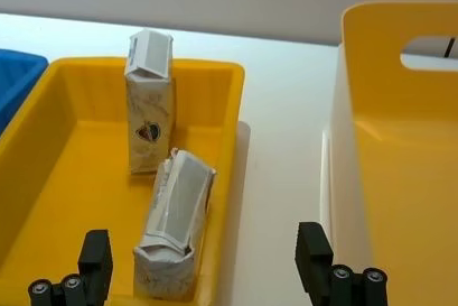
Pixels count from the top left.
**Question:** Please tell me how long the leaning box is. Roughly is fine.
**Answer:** 74 millimeters

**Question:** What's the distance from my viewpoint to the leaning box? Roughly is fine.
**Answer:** 197 millimeters

